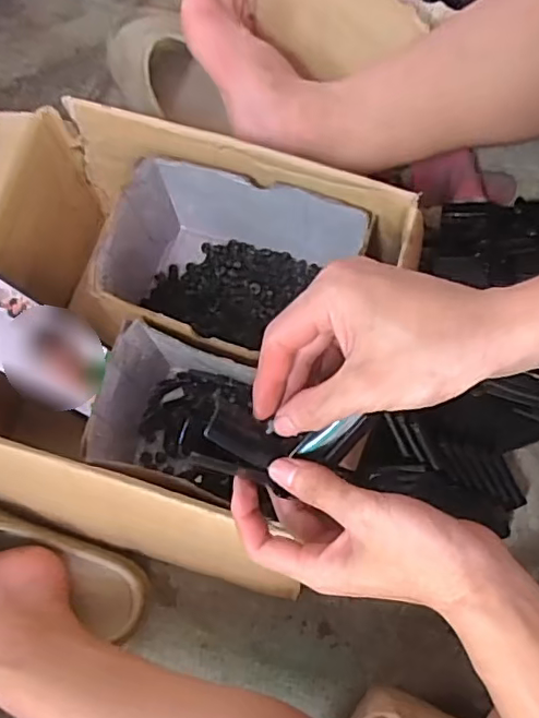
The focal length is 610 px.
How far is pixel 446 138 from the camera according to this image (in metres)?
0.545

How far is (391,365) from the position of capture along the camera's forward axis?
0.975ft

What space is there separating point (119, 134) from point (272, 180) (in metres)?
0.142

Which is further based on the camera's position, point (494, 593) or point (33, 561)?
point (33, 561)

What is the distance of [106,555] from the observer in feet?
1.666

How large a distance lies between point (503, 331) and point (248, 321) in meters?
0.341

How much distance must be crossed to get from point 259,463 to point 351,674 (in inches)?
10.59

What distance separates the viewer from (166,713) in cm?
36.1

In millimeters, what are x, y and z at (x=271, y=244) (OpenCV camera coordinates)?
(4, -102, 631)

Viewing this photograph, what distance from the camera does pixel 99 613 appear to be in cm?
48.6

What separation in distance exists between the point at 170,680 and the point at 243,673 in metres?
0.116

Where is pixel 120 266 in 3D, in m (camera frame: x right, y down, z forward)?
(-0.130, -0.073, 0.576)

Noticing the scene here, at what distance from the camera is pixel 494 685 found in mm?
267

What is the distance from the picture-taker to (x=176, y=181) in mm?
591

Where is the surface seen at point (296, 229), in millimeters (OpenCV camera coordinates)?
(27, -110, 594)

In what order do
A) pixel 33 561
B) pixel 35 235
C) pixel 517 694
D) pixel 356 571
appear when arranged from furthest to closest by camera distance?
pixel 35 235 > pixel 33 561 > pixel 356 571 > pixel 517 694

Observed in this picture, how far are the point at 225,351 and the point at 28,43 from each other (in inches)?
19.64

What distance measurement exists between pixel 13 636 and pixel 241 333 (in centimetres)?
32.5

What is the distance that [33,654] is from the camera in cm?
41.1

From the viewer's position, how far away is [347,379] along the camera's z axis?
1.009ft

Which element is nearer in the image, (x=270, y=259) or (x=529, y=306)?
(x=529, y=306)

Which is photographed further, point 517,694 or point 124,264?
point 124,264

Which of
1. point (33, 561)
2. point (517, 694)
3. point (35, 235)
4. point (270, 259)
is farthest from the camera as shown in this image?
point (270, 259)
